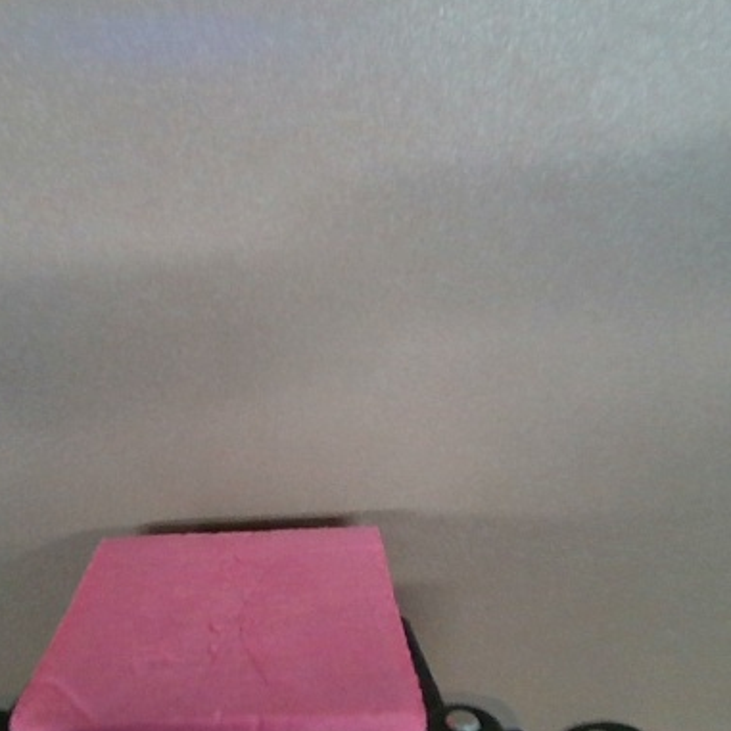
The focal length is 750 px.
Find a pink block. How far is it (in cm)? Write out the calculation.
Pixel: (223, 683)
Edge pixels: (21, 694), (414, 676)
Span in pixels = sqrt((414 - 21)^2 + (694 - 676)^2) = 393 px
True span ≈ 5.9 cm
Depth = focal length * true span / span in pixels = 750 * 5.9 / 393 = 11.3 cm
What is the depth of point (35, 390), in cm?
16.3
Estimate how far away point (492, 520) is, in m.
0.170
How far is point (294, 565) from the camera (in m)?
0.143
